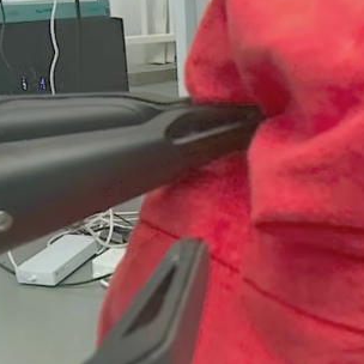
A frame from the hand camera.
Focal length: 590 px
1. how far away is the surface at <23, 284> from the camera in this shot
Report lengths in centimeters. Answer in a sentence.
The camera sees the surface at <23, 284> at a depth of 135.4cm.
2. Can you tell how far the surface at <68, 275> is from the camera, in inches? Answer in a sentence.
The surface at <68, 275> sits 54.0in from the camera.
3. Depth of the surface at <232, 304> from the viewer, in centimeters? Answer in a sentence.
From where the picture was taken, the surface at <232, 304> is about 13.0cm away.
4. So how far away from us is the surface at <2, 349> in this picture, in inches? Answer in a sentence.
The camera is separated from the surface at <2, 349> by 44.1in.
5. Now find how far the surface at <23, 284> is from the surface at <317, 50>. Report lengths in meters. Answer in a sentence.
The direct distance between the surface at <317, 50> and the surface at <23, 284> works out to 1.324m.
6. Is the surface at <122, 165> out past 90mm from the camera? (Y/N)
Y.
